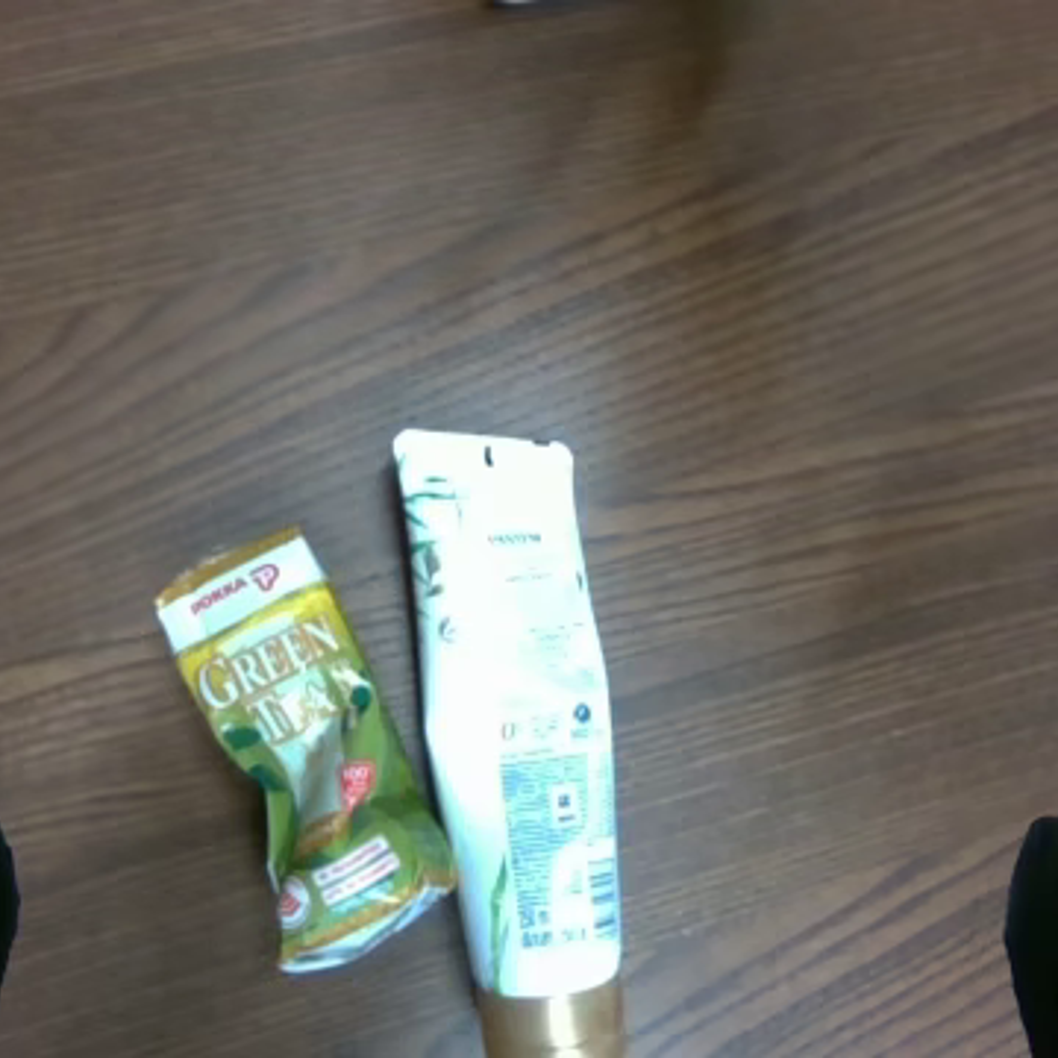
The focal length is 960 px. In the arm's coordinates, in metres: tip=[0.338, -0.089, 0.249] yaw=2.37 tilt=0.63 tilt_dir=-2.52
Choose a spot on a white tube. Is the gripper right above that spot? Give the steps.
White tube: at (515, 700)
Where the gripper would land: (406, 746)
Gap right in the picture ≈ 0.036 m
Gap up in the picture ≈ 0.015 m
Picture right, in the arm's axes = (cos(yaw), sin(yaw)) = (cos(2.37), sin(2.37)) = (-0.717, 0.697)
Picture up, in the arm's axes = (-sin(yaw), cos(yaw)) = (-0.697, -0.717)
Move = gap right × picture right + gap up × picture up = 0.036 × (-0.717, 0.697) + 0.015 × (-0.697, -0.717) = (-0.036, 0.014) m
New position = tip + move = (0.338, -0.089) + (-0.036, 0.014) = (0.302, -0.075) m
Distance to move = √((-0.036)² + 0.014²) = 0.039 m
Lined up (within 0.02 m)? 0.039 ≥ 0.02, so no
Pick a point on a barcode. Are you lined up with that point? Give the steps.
Barcode: at (601, 865)
Where the gripper would land: (406, 746)
Gap right in the picture ≈ 0.064 m
Gap up in the picture ≈ -0.037 m
Picture right, in the arm's axes = (cos(yaw), sin(yaw)) = (cos(2.37), sin(2.37)) = (-0.717, 0.697)
Picture up, in the arm's axes = (-sin(yaw), cos(yaw)) = (-0.697, -0.717)
Move = gap right × picture right + gap up × picture up = 0.064 × (-0.717, 0.697) + (-0.037) × (-0.697, -0.717) = (-0.020, 0.071) m
New position = tip + move = (0.338, -0.089) + (-0.020, 0.071) = (0.318, -0.018) m
Distance to move = √((-0.020)² + 0.071²) = 0.074 m
Lined up (within 0.02 m)? 0.074 ≥ 0.02, so no
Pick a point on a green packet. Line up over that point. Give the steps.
Green packet: at (360, 862)
Where the gripper would land: (406, 746)
Gap right in the picture ≈ -0.013 m
Gap up in the picture ≈ -0.032 m
Picture right, in the arm's axes = (cos(yaw), sin(yaw)) = (cos(2.37), sin(2.37)) = (-0.717, 0.697)
Picture up, in the arm's axes = (-sin(yaw), cos(yaw)) = (-0.697, -0.717)
Move = gap right × picture right + gap up × picture up = -0.013 × (-0.717, 0.697) + (-0.032) × (-0.697, -0.717) = (0.032, 0.014) m
New position = tip + move = (0.338, -0.089) + (0.032, 0.014) = (0.370, -0.075) m
Distance to move = √(0.032² + 0.014²) = 0.035 m
Lined up before moving (within 0.02 m)? 0.035 ≥ 0.02, so no
